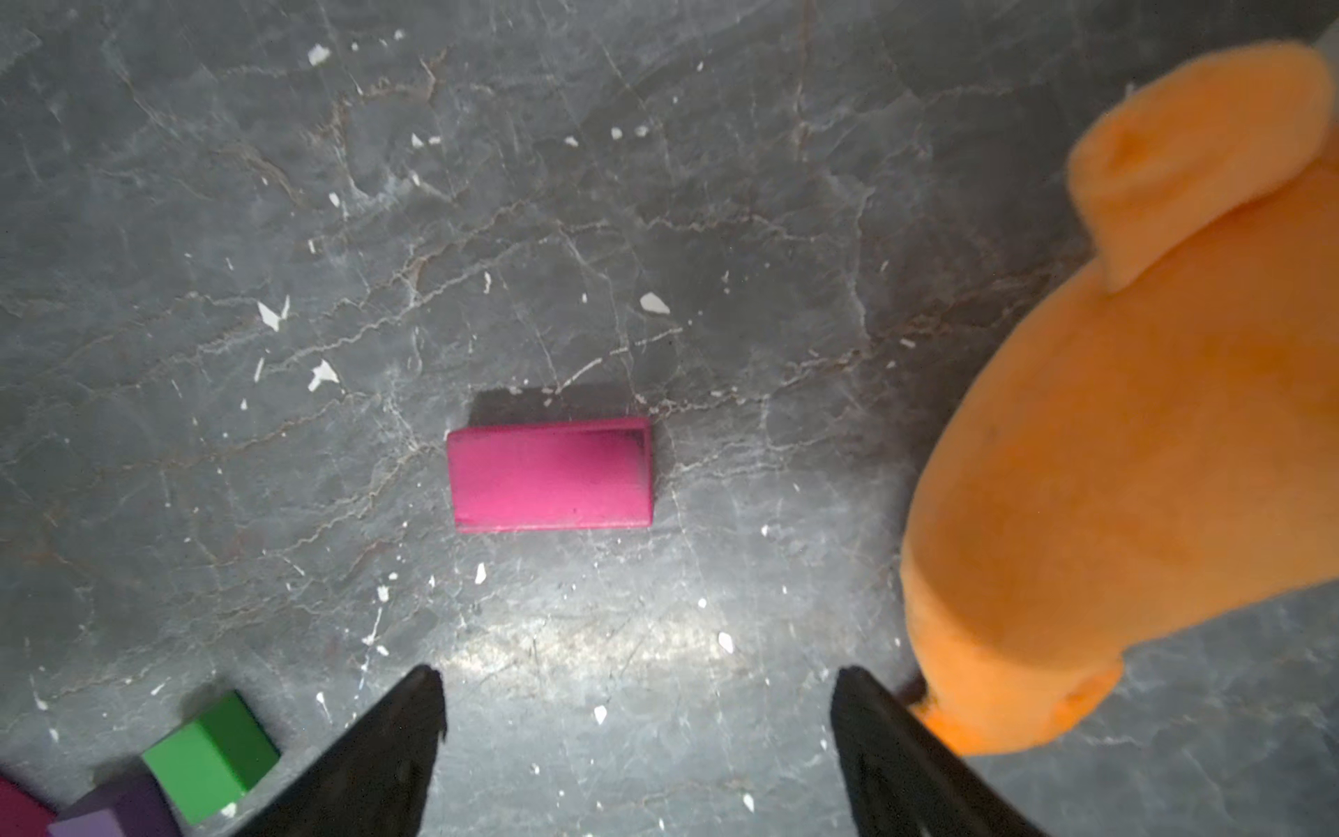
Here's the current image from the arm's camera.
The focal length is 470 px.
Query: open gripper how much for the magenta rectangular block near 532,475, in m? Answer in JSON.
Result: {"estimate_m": 0.029}
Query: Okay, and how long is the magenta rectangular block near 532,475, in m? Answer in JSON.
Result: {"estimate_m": 0.060}
